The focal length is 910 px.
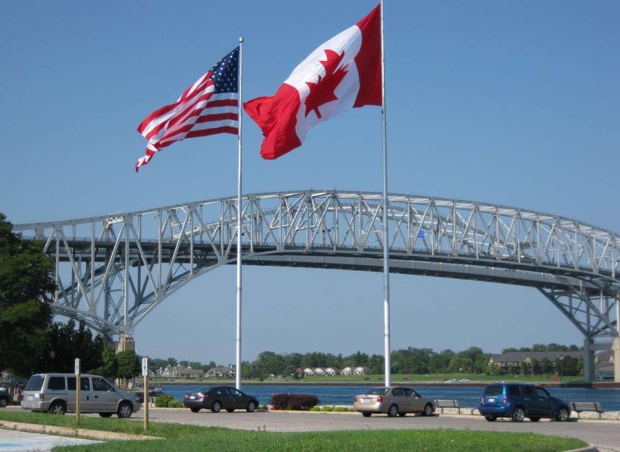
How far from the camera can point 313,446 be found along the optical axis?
19578 mm

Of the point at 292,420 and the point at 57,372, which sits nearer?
the point at 292,420

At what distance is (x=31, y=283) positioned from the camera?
185 feet

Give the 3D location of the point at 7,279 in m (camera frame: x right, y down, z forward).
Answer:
(-18.31, 3.22, 55.09)

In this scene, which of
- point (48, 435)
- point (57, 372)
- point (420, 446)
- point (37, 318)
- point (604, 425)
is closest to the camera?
point (420, 446)

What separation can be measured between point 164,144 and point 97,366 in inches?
1683

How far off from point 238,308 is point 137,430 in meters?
16.9

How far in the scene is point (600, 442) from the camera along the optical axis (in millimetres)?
24031

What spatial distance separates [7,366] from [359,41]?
36.1m

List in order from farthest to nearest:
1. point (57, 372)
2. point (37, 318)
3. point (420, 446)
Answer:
1. point (57, 372)
2. point (37, 318)
3. point (420, 446)

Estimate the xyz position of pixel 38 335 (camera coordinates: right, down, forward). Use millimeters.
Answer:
(-16823, 6780, 56406)

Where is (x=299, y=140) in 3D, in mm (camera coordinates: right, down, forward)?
(-343, -2752, 29328)

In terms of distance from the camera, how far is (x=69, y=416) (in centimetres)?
3206

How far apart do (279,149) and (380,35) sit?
5663 millimetres

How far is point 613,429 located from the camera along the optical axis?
30.3 metres

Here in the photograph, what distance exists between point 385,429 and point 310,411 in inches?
677

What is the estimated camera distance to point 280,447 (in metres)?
19.4

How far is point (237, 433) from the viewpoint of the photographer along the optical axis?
2398cm

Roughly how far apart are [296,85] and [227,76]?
33.6 ft

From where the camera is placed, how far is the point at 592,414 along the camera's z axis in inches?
1489

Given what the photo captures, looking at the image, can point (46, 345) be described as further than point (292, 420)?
Yes

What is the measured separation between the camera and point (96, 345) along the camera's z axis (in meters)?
75.1

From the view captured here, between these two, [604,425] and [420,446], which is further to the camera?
[604,425]
